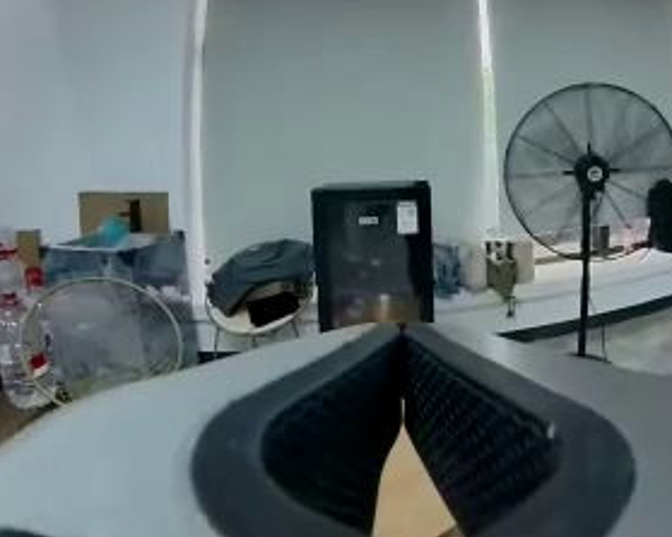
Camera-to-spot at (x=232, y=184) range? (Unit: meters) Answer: 2.1
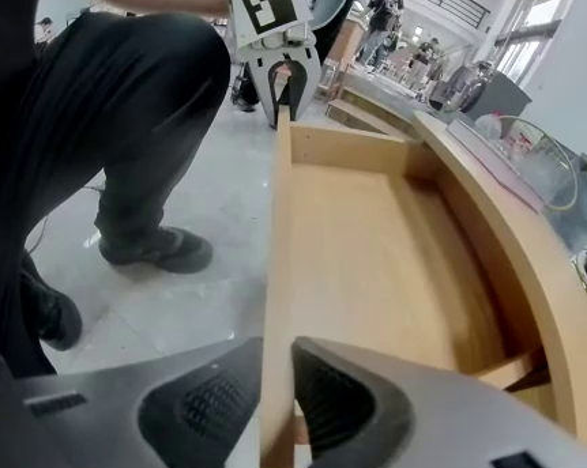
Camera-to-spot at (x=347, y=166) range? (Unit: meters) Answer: 0.3
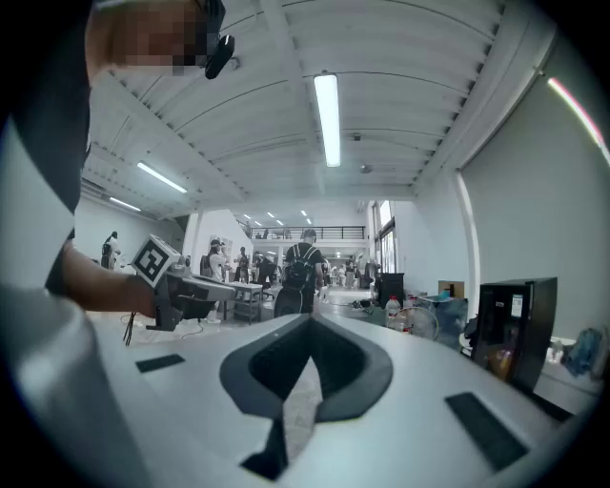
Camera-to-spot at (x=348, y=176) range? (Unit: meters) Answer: 2.6
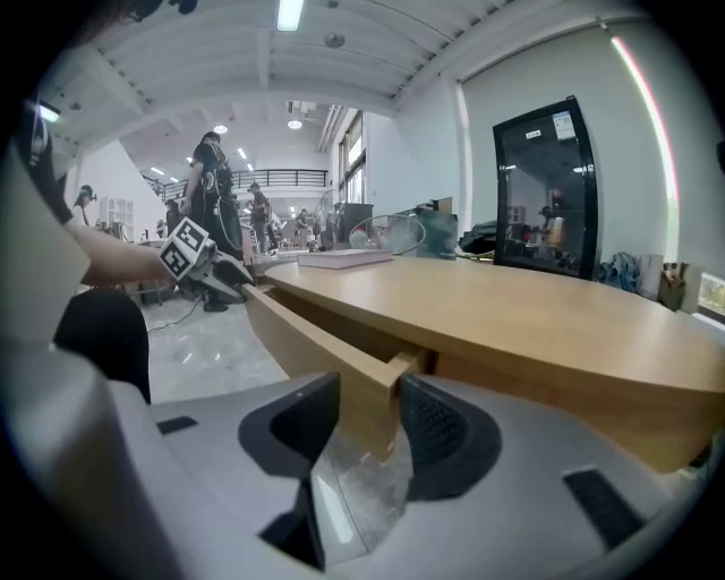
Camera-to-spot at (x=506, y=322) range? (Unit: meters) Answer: 0.1
